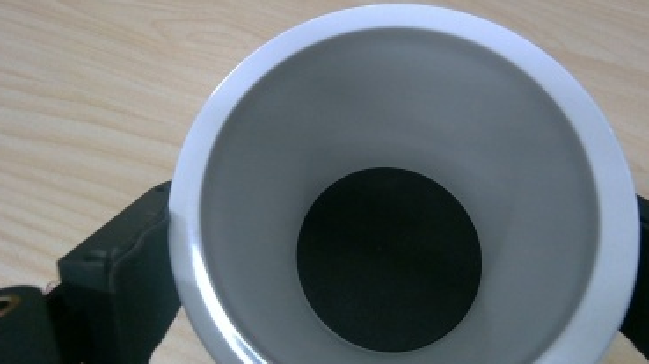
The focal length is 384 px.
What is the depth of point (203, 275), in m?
0.067
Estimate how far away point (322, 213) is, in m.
0.134
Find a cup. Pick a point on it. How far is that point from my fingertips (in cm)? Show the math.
Where the fingertips would meet: pixel (378, 187), depth ≈ 11.2 cm
Cup: pixel (398, 219), depth ≈ 12.8 cm
Forward = object depth − fingertip depth = 12.8 − 11.2 = 1.6 cm
Right of the fingertips ≈ 0.8 cm
Down from the fingertips ≈ 1.1 cm
Total distance = √(forward² + right² + down²) = √(1.6² + 0.8² + 1.1²) = 2.1 cm
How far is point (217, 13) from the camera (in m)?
0.219
